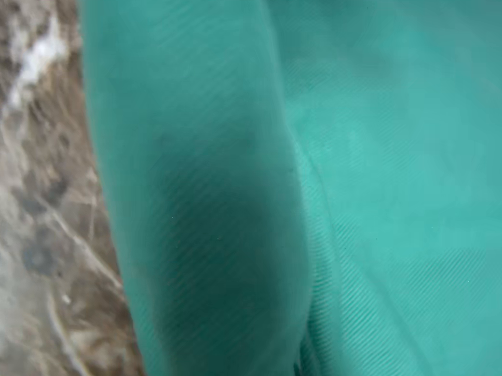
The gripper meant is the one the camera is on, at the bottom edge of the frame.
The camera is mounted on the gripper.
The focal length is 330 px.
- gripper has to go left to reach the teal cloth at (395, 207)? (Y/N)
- N
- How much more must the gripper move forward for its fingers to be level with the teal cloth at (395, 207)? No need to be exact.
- 54 millimetres
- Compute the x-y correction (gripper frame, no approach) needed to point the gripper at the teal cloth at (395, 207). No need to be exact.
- right: 65 millimetres, then up: 21 millimetres
